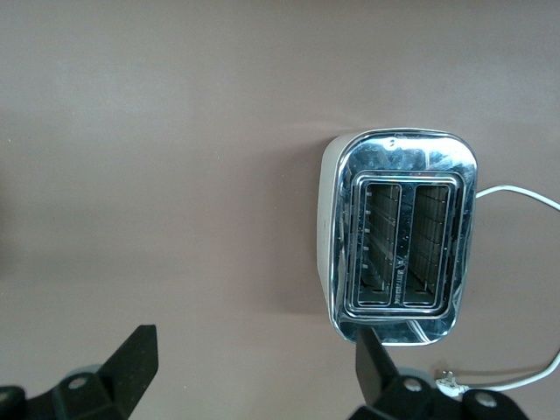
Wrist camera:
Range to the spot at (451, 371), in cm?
60.1
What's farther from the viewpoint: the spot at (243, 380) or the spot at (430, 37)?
spot at (243, 380)
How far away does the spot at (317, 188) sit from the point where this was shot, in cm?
53.9
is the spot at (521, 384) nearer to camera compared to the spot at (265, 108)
nope
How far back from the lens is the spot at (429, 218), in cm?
39.2
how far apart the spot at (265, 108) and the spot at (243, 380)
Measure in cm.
47.3
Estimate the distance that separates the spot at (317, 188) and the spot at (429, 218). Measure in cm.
19.2
